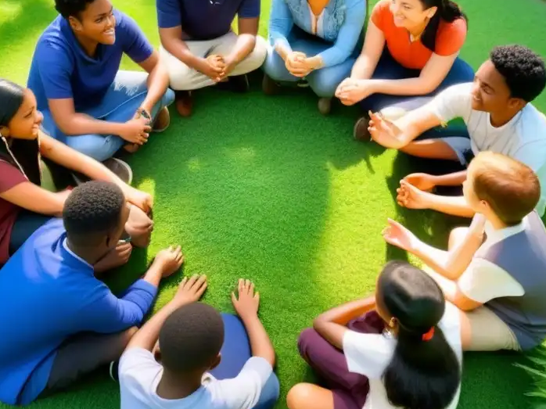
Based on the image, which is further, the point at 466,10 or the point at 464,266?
the point at 466,10

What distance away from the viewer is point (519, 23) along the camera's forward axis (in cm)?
422

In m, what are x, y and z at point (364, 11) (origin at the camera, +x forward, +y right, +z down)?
(3.18, 0.57, -1.20)

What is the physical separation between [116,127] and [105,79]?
315mm

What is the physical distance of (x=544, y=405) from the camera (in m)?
2.12

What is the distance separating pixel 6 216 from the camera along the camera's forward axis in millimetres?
2321

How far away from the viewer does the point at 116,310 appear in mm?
2022

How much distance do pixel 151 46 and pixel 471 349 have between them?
233 centimetres

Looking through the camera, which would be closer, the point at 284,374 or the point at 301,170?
the point at 284,374

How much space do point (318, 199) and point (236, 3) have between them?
1357 millimetres

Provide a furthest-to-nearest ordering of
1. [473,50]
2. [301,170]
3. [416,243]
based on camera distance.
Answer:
[473,50] → [301,170] → [416,243]

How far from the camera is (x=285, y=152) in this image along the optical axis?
3.15 metres

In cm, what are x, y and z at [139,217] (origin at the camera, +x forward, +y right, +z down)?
(250, -64, 6)

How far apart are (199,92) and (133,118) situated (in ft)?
2.28

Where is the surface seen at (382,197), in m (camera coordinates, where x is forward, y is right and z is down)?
(2.94, 0.61, -0.04)

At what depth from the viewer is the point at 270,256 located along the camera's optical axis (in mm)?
2657

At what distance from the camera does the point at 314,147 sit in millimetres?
3182

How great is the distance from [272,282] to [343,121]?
51.0 inches

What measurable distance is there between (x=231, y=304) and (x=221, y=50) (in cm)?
176

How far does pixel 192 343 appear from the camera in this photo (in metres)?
1.52

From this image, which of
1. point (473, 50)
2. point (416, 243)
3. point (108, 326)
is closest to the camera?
point (108, 326)

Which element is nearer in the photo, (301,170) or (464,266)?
(464,266)

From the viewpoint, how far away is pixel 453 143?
9.57 ft
